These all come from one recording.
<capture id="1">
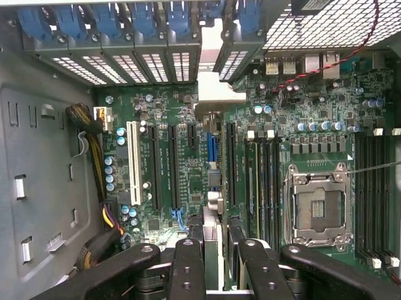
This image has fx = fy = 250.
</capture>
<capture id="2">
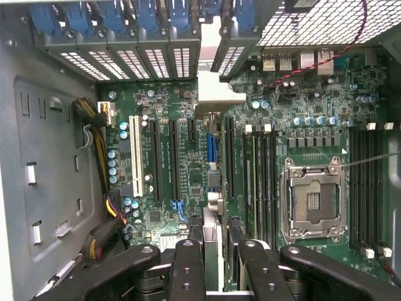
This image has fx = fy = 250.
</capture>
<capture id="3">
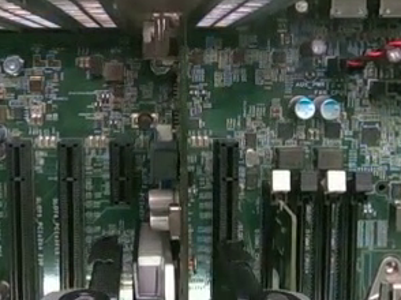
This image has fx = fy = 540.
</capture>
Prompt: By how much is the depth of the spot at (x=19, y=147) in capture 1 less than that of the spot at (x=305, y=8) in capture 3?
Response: 59 millimetres

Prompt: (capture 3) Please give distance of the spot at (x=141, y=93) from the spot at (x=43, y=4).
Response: 89 millimetres

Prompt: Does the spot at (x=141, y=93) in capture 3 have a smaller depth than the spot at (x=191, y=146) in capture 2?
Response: yes

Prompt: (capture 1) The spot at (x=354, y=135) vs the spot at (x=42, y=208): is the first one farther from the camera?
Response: yes

